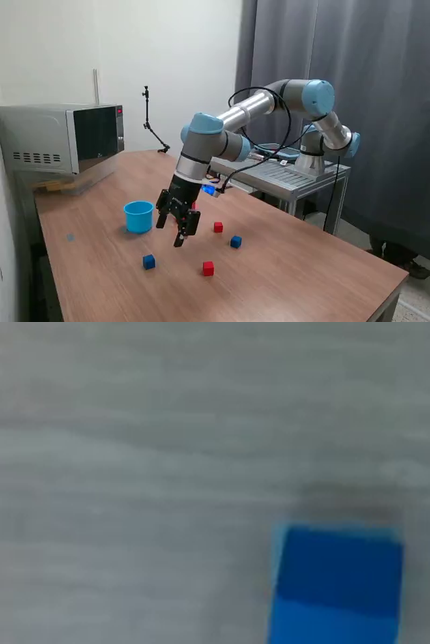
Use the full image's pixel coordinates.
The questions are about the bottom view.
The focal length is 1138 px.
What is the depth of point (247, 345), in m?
0.228
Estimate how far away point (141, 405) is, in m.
0.235
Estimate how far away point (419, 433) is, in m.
0.234
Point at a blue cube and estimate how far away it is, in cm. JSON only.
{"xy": [337, 614], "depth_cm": 22.3}
